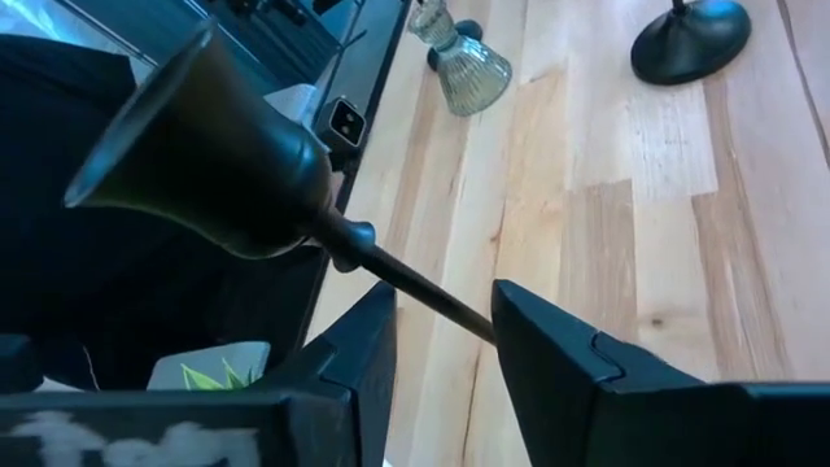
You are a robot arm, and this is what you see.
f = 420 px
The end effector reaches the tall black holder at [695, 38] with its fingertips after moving 16.9 cm right, 7.7 cm up and 19.5 cm forward.
